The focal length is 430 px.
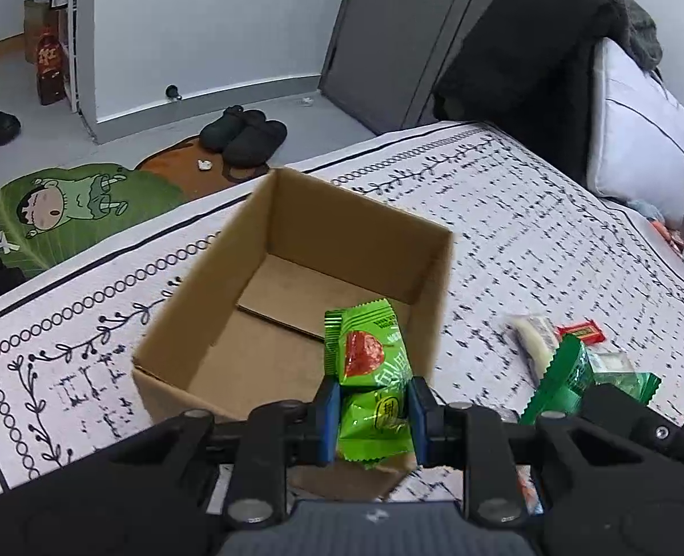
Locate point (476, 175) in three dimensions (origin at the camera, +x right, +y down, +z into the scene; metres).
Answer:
(0.185, -0.144, 0.559)

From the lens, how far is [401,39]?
1.27 meters

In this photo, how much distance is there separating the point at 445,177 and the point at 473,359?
0.27 m

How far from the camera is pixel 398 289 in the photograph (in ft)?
1.22

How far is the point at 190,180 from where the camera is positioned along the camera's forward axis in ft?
3.62

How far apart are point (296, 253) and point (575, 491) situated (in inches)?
13.31

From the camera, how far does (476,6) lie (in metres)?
1.03

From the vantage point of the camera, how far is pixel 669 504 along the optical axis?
0.153 ft

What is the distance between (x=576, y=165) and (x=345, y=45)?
3.827ft

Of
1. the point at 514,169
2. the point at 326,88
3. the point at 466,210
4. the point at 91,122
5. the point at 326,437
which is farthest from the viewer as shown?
the point at 326,88

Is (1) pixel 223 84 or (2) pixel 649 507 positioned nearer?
(2) pixel 649 507

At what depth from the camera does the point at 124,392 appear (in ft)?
0.92

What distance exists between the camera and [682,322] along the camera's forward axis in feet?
1.51

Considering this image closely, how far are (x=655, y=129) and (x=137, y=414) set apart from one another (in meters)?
0.87

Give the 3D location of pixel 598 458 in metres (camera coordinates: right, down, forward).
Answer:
(0.055, 0.039, 0.074)

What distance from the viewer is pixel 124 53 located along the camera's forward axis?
993mm

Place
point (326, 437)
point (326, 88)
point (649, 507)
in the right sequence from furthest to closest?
point (326, 88) → point (326, 437) → point (649, 507)

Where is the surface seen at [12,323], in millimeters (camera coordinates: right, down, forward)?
(-272, 35, 270)

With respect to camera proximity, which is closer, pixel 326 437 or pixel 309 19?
pixel 326 437

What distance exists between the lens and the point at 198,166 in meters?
1.15

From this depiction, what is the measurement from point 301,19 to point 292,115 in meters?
0.37

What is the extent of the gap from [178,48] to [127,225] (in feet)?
1.96

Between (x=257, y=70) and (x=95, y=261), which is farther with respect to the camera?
(x=257, y=70)
